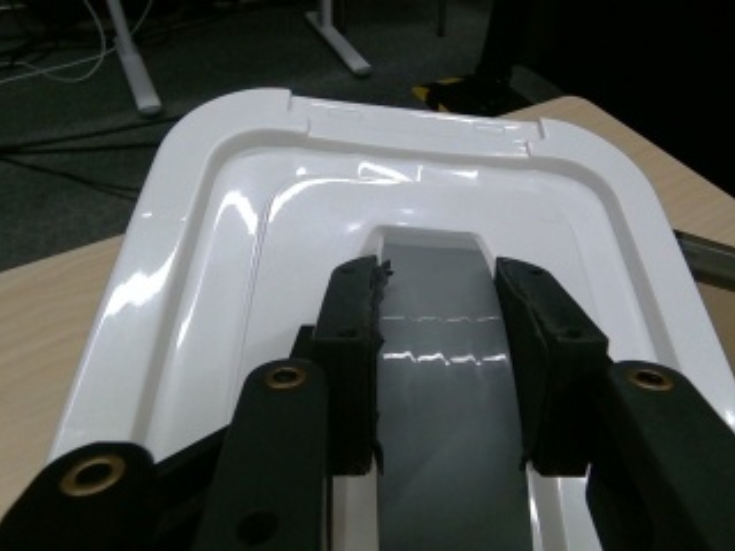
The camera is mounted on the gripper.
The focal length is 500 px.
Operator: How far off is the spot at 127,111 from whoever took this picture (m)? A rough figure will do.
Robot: about 1.6 m
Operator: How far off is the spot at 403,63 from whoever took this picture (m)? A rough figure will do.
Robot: about 2.0 m
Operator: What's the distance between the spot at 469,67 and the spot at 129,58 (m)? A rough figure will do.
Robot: about 1.3 m
